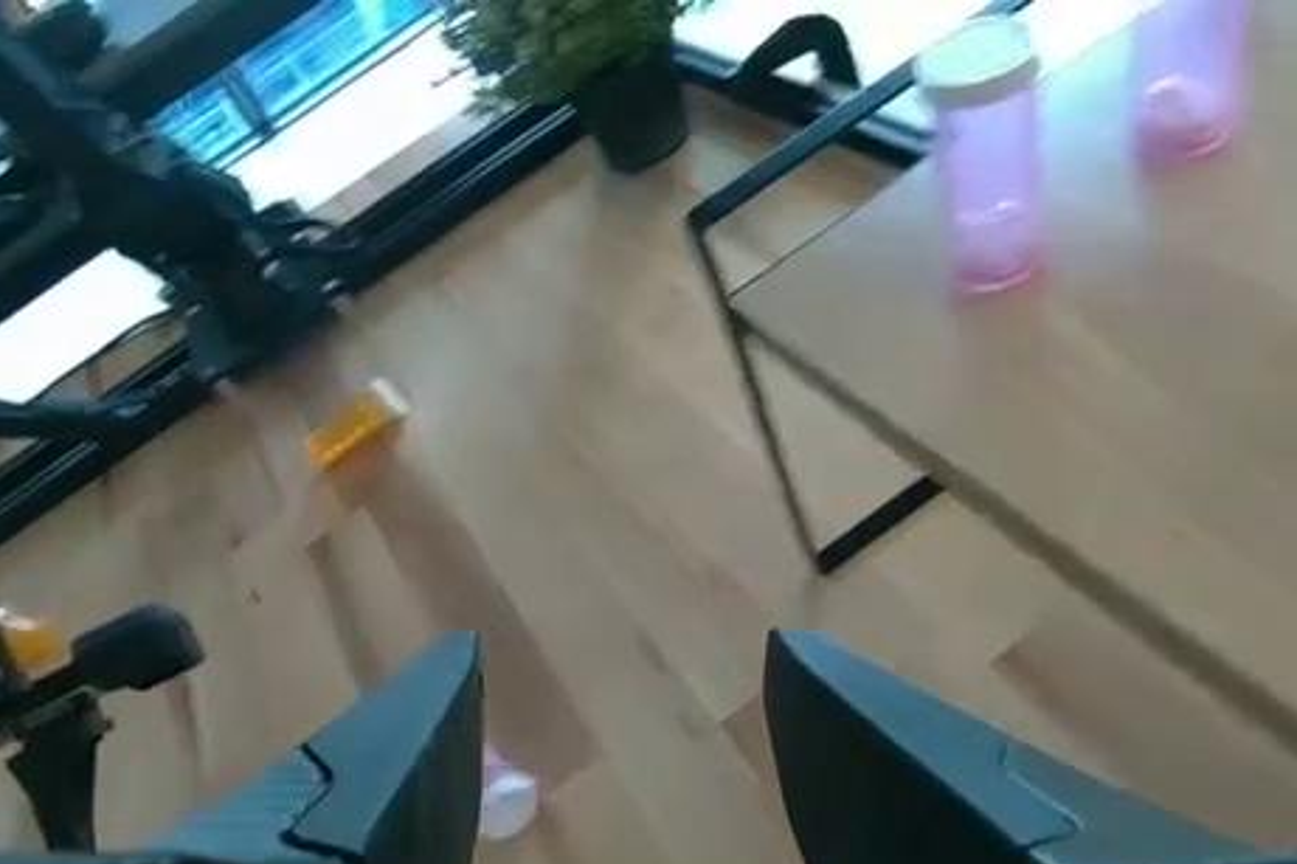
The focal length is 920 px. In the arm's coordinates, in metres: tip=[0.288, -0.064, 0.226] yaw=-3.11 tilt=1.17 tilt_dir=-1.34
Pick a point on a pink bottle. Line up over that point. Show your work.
Pink bottle: pixel (980, 66)
Spot straight below the gripper: below the image
Error right in the image ~ 0.083 m
Error up in the image ~ 0.150 m
Image right, in the arm's axes = (cos(yaw), sin(yaw)) = (cos(-3.11), sin(-3.11)) = (-1.000, -0.032)
Image up, in the arm's axes = (-sin(yaw), cos(yaw)) = (0.032, -1.000)
Move = error right * image right + error up * image up = 0.083 * (-1.000, -0.032) + 0.150 * (0.032, -1.000) = (-0.078, -0.153) m
Target = tip + move = (0.288, -0.064) + (-0.078, -0.153) = (0.210, -0.217) m
Distance to move = sqrt((-0.078)**2 + (-0.153)**2) = 0.172 m
Already lined up (within 0.02 m)? 0.172 >= 0.02, so no
